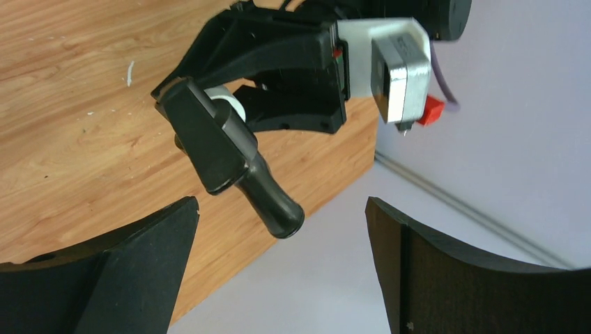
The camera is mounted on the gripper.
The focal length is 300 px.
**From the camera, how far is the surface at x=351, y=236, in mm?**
856mm

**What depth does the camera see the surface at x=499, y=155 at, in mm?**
701mm

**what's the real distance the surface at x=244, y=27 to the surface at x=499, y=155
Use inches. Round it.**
28in

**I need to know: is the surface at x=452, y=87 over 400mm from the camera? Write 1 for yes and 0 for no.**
1

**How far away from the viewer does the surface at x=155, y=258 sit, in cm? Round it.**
10cm

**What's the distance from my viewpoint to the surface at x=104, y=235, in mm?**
95mm

